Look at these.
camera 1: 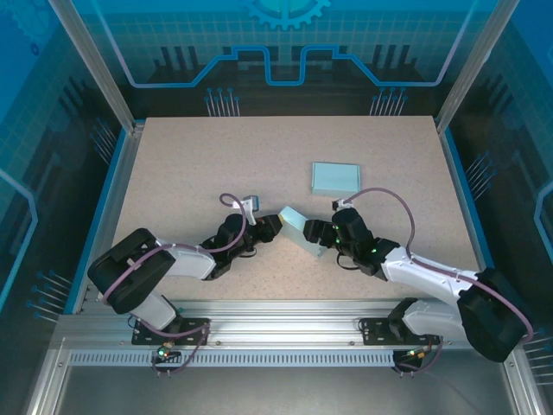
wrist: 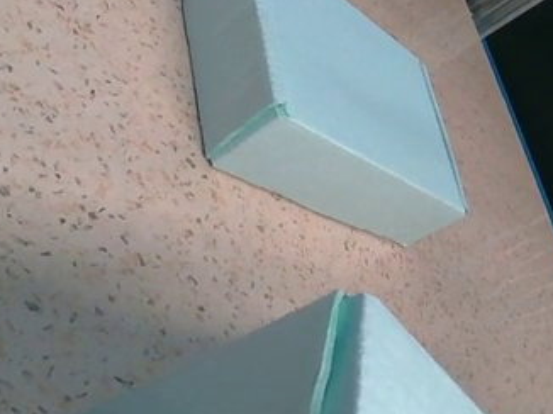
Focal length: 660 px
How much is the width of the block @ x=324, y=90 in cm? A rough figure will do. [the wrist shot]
Approximately 17 cm.
